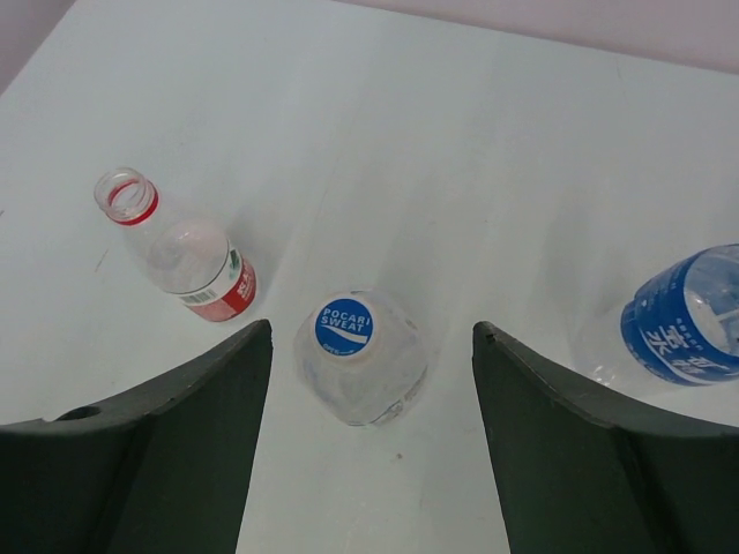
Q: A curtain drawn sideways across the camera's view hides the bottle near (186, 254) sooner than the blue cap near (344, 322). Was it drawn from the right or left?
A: Left.
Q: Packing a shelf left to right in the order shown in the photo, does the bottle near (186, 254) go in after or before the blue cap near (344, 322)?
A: Before.
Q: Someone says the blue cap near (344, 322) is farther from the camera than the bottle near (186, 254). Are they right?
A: No.
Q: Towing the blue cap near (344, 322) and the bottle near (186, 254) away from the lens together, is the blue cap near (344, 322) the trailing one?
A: Yes.
